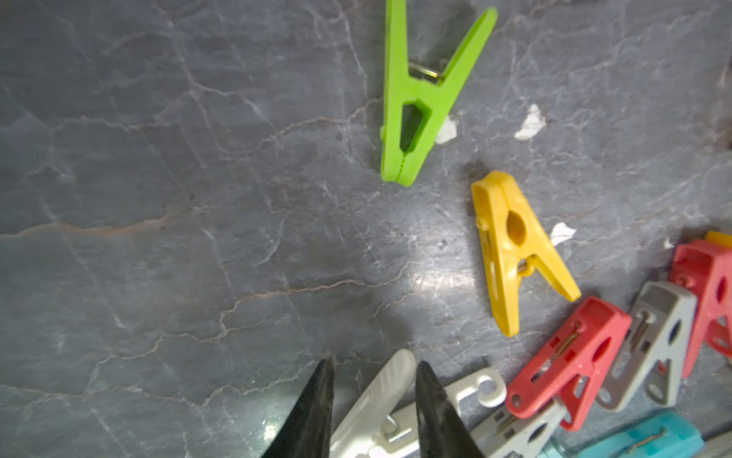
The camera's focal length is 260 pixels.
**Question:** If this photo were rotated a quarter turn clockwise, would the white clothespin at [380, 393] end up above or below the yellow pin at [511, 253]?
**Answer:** above

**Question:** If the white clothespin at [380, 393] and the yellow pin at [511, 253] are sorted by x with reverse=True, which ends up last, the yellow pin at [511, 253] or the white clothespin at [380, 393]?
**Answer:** the white clothespin

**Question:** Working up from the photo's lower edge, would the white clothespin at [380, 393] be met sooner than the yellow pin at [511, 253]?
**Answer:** yes

